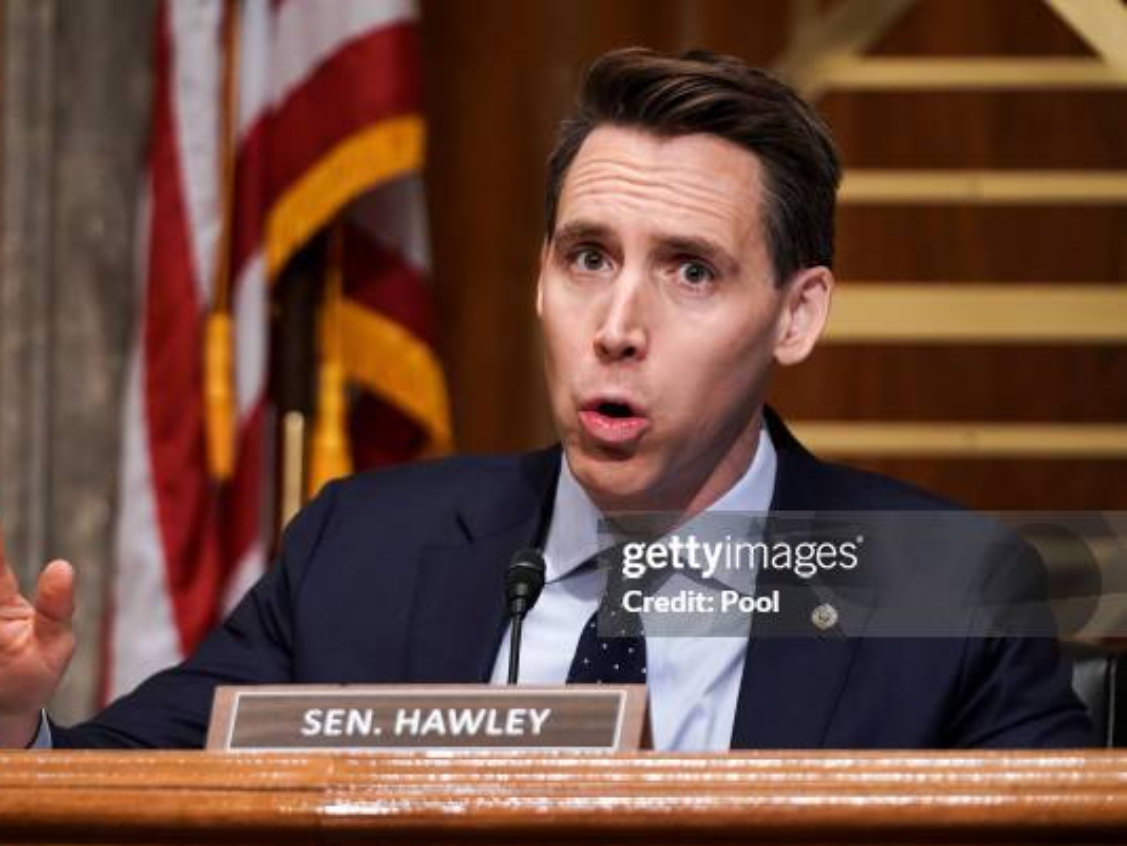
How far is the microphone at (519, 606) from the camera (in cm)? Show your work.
Opposite edges: (519, 552), (518, 681)
True span across the line of sight ≈ 6.1 cm
Span in the image = √((519 - 518)² + (681 - 552)²) = 129 px
Focal length ≈ 8800 px
Depth = focal length · true span / span in the image = 8800 · 6.1 / 129 = 416.1 cm
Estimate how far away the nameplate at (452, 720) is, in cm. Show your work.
Opposite edges: (208, 720), (647, 720)
True span across the line of sight ≈ 19.8 cm
Span in the image = 647 - 208 = 439 px
Depth = focal length · true span / span in the image = 8800 · 19.8 / 439 = 396.9 cm
